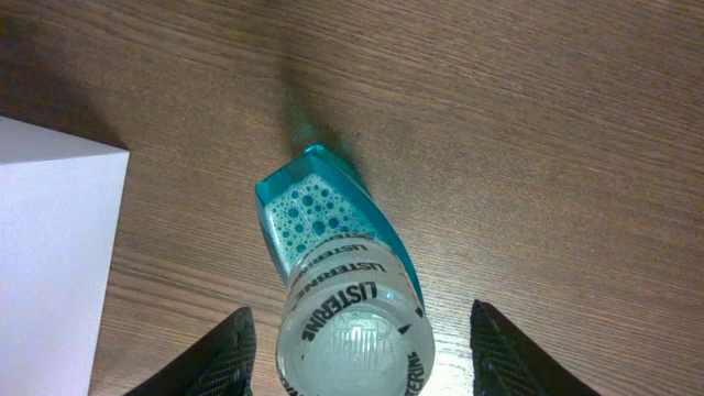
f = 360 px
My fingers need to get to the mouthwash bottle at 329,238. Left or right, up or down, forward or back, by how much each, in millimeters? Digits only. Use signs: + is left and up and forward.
+5, +24, +7
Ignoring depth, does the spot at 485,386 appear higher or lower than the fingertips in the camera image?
lower
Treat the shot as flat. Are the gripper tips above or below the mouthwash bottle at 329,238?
below
